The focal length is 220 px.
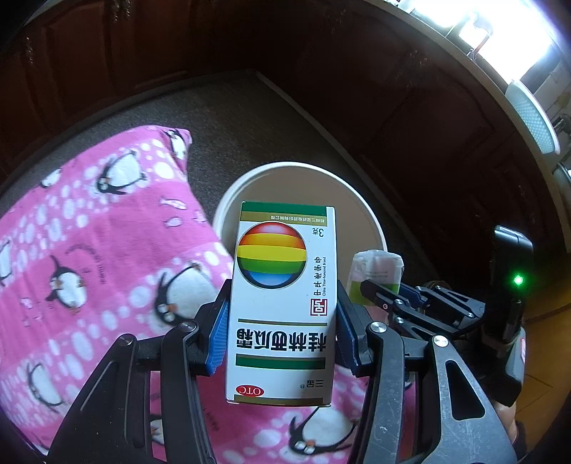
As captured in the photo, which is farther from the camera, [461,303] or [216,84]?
[216,84]

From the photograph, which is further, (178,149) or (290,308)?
(178,149)

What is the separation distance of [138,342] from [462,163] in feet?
3.071

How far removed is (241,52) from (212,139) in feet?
2.073

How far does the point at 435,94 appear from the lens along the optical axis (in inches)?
20.50

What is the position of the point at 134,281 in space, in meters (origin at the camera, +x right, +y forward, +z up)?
(-0.111, 0.135, -0.036)

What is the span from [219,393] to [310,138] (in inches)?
43.80

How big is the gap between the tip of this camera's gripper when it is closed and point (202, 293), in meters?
0.061

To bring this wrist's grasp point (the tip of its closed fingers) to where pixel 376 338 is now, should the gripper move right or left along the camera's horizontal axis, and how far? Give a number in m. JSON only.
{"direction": "right", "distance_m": 0.035}

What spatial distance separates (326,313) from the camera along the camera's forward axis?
9.5cm

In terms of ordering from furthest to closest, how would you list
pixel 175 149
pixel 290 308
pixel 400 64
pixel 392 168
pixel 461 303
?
pixel 392 168, pixel 400 64, pixel 175 149, pixel 461 303, pixel 290 308

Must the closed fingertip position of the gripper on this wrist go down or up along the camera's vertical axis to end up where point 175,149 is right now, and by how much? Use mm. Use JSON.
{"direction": "up", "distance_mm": 142}

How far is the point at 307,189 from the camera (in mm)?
377

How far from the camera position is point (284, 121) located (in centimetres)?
104.6

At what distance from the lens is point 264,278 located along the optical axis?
0.328 feet

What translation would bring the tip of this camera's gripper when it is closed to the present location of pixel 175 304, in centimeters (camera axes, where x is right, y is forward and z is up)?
(-7.7, 0.8, -1.6)

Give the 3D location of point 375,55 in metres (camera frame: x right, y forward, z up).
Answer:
(0.365, 0.593, 0.700)

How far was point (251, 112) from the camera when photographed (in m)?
1.010

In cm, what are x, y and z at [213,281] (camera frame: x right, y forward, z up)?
(-5.1, 15.5, -3.5)

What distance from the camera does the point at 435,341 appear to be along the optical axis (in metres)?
0.063

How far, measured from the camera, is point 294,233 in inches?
4.27

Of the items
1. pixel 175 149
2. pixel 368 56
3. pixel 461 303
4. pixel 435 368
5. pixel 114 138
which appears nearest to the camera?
pixel 435 368

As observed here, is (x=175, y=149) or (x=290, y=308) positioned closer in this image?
(x=290, y=308)

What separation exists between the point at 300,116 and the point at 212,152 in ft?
1.816

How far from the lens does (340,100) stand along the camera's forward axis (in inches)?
33.73

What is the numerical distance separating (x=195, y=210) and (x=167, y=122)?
953 mm

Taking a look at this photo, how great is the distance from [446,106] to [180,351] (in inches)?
35.50
